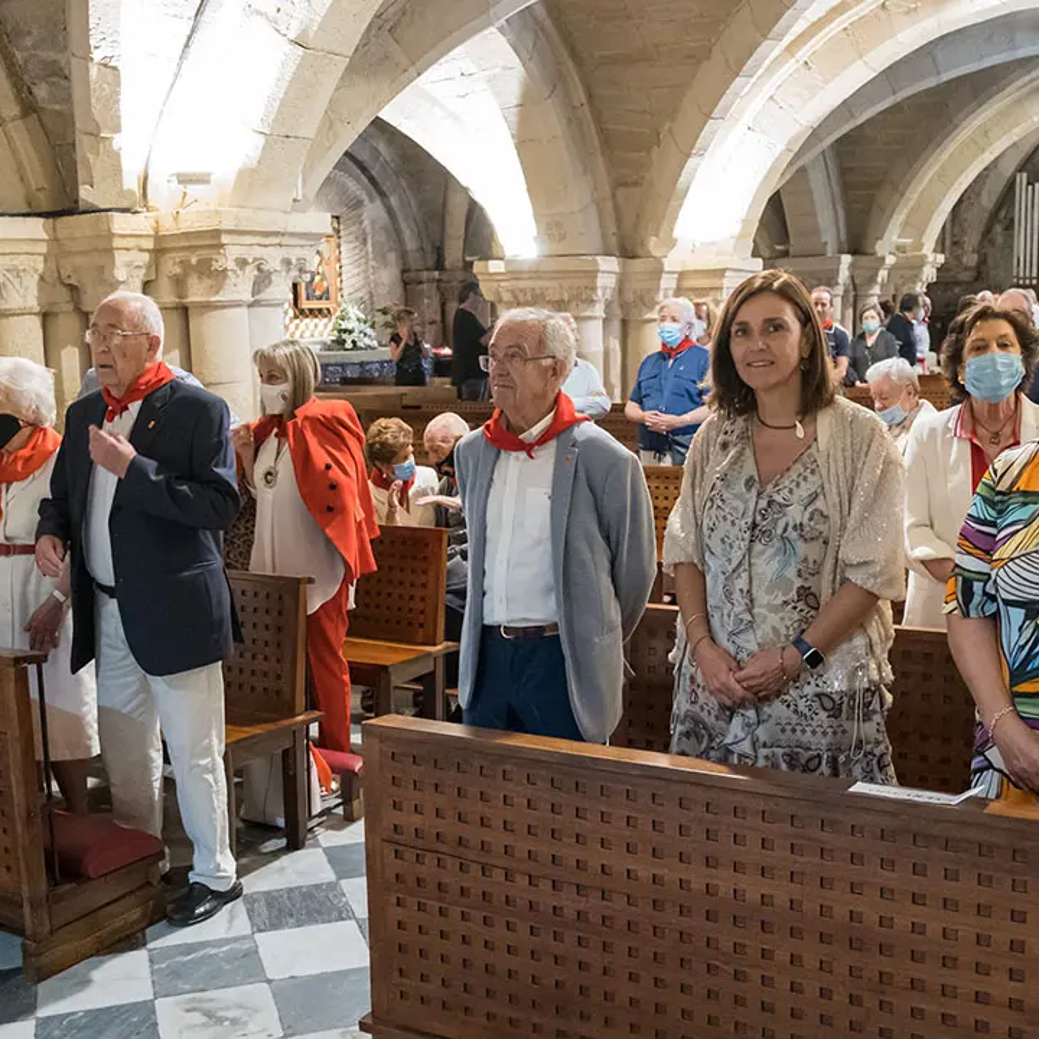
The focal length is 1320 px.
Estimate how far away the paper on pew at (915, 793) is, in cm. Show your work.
Endpoints: (849, 787), (964, 800)
Actual size: about 18.1 cm
Size in the image = sqrt((964 - 849)^2 + (800 - 787)^2) = 116 px
Distance from the camera = focal length * actual size / size in the image = 1320 * 18.1 / 116 = 206.0 cm
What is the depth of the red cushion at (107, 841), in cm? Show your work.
Endpoints: (51, 844), (162, 854)
Actual size: about 28.8 cm
Size in the image = sqrt((162 - 51)^2 + (854 - 844)^2) = 111 px
Distance from the camera = focal length * actual size / size in the image = 1320 * 28.8 / 111 = 342.5 cm
